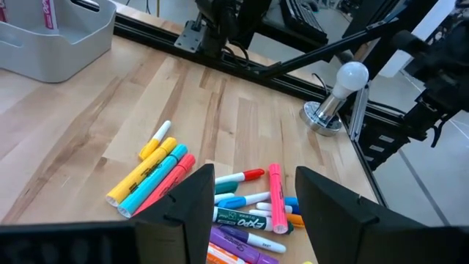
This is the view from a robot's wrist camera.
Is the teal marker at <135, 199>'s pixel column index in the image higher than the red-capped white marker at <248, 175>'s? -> no
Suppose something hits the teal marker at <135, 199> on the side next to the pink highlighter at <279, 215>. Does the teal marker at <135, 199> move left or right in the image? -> left
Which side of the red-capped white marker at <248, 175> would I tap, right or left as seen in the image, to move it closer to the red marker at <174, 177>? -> right
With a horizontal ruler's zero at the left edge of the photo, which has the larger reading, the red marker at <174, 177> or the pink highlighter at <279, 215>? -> the pink highlighter
